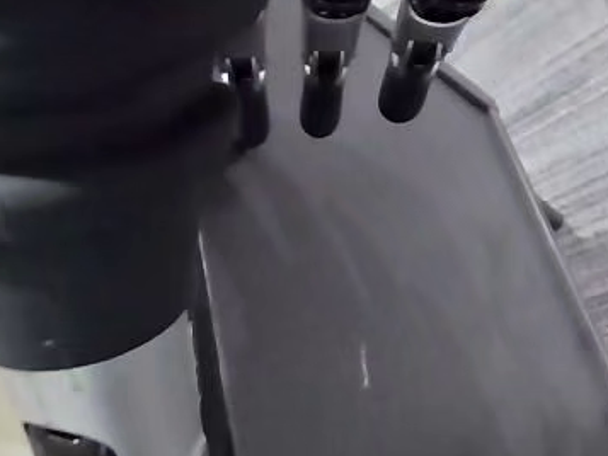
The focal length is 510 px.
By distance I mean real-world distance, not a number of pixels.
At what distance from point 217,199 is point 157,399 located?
0.328 ft

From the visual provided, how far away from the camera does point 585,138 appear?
69.4cm

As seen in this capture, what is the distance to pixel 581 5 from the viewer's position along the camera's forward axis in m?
0.723

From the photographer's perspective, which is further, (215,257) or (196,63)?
(215,257)

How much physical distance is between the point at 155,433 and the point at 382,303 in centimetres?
14.8

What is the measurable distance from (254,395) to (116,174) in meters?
0.104

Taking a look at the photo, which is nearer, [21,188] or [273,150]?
[21,188]

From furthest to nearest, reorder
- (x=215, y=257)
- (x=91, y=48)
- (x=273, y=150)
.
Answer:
(x=273, y=150)
(x=215, y=257)
(x=91, y=48)

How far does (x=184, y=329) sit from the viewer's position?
67 millimetres

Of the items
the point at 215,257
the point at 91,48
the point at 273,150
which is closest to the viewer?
the point at 91,48

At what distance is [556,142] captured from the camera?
71.5 centimetres

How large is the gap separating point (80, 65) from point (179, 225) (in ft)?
0.081

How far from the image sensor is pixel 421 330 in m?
0.221

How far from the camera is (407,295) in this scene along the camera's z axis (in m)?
0.223

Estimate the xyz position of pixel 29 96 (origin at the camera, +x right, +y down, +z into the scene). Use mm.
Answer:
(-23, -11, 41)

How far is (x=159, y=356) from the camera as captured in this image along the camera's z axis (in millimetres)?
61

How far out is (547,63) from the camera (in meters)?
0.739

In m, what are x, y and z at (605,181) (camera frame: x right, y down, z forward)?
(0.373, -0.058, 0.671)

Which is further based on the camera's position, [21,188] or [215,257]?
[215,257]

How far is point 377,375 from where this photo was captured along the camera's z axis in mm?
188

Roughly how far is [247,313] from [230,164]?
49 mm

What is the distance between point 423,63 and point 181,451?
12.1 cm

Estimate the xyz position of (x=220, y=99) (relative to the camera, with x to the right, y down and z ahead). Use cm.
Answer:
(-1.0, -1.5, 6.0)
